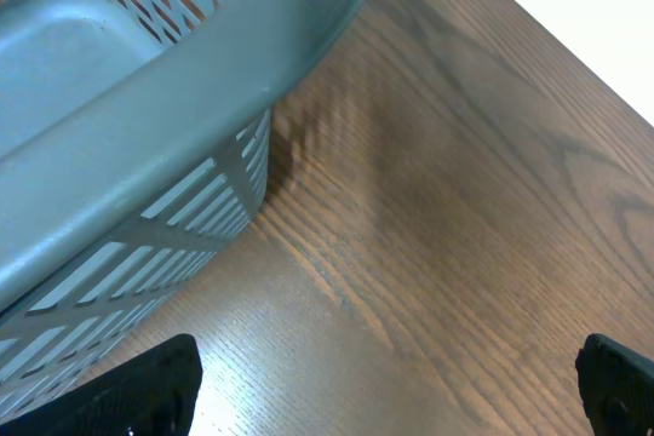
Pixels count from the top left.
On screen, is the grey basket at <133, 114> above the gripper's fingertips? yes
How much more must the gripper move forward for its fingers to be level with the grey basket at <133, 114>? 0.4 in
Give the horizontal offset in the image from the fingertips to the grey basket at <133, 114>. left 2.0 in
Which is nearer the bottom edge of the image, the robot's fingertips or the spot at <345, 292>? the robot's fingertips
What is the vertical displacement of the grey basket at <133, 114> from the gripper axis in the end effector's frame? up 2.2 in
